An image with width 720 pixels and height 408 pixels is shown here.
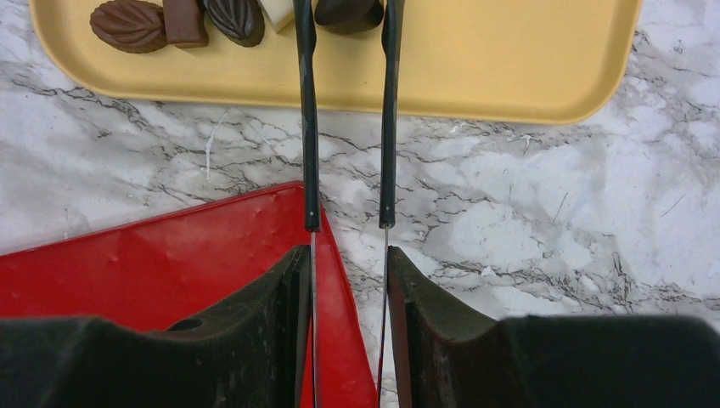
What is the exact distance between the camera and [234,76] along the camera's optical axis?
199mm

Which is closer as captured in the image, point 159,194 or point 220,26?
point 220,26

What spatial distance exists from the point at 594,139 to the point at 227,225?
23.6 cm

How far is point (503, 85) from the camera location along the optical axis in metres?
0.21

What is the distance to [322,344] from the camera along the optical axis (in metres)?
0.25

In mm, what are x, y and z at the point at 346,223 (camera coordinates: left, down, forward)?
(10, 11, 232)

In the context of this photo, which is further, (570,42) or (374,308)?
(374,308)

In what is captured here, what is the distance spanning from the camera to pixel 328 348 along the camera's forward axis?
0.826ft

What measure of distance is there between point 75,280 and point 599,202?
33.9 centimetres

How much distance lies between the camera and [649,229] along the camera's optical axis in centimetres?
25.6

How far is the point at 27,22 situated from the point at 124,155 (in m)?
0.08

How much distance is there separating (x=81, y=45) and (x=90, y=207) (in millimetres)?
89

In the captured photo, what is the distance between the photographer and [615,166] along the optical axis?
0.24m

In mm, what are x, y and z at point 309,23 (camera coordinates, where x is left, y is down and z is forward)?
(20, -71, 142)

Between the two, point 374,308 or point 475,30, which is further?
point 374,308

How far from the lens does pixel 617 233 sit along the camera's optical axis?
0.25 meters

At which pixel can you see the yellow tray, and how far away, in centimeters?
[509, 69], 21.2 centimeters

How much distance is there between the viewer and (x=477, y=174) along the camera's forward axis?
0.23 meters
